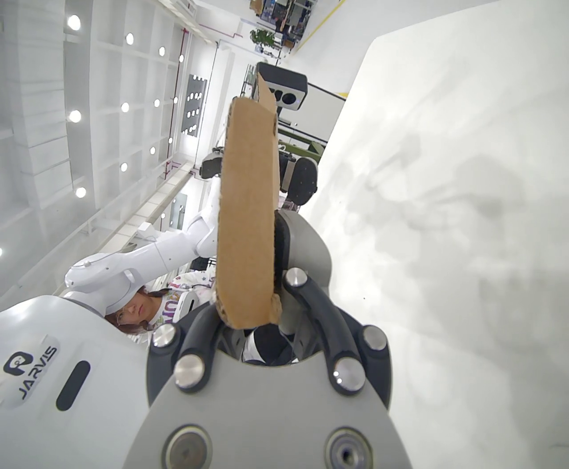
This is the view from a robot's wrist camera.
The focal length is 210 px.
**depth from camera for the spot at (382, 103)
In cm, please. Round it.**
Around 39 centimeters.

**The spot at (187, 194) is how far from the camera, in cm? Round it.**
I'd estimate 631 centimeters.

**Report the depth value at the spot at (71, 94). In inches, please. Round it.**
I'd estimate 143 inches.

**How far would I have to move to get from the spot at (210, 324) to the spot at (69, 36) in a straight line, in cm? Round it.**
Roughly 536 centimeters in a straight line.

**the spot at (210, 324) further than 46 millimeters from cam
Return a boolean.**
true

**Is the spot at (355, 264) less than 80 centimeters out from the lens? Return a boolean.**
true

